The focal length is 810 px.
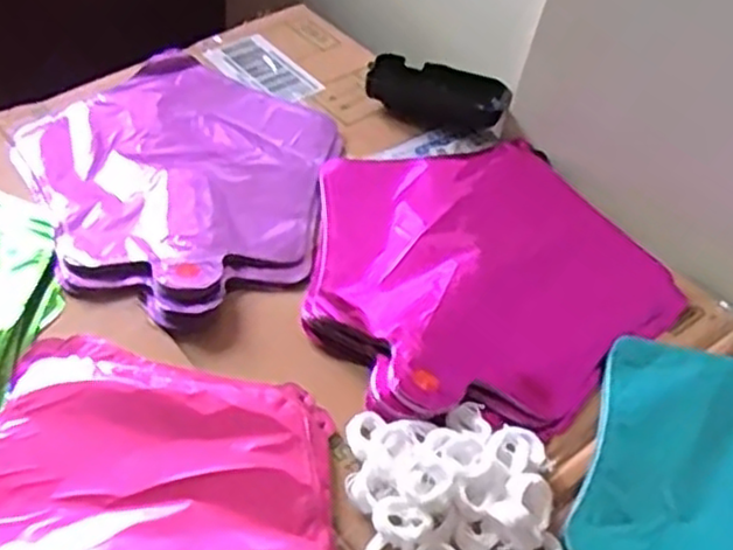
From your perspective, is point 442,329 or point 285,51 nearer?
point 442,329

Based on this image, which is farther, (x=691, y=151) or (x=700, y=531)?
(x=691, y=151)

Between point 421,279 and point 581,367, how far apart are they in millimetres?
112

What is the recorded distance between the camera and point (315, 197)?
60.9 cm

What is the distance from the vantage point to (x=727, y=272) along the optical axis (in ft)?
2.066

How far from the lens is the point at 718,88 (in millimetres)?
681

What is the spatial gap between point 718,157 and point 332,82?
1.022 ft

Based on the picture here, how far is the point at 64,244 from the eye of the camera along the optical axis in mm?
536

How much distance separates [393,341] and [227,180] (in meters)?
0.187

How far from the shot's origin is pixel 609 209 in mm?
654

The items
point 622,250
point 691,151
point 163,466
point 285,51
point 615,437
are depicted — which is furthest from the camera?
point 285,51

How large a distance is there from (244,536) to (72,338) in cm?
17.3

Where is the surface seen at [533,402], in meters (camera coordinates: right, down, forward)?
(0.097, 0.077, 0.511)

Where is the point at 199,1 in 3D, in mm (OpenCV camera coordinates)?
(-250, -401, 1183)

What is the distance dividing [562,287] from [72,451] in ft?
1.112

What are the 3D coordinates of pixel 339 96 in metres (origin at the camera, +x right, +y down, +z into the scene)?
(-0.027, -0.154, 0.714)

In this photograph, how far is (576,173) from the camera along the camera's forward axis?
0.667 meters

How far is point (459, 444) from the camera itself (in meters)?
0.455

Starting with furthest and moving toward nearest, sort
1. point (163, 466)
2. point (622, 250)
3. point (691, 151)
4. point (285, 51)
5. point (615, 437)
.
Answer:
1. point (285, 51)
2. point (691, 151)
3. point (622, 250)
4. point (615, 437)
5. point (163, 466)

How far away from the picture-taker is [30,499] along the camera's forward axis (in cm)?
40.7

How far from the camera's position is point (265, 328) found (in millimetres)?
520

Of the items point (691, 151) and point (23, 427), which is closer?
point (23, 427)

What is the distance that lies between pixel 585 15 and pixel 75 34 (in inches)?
26.99
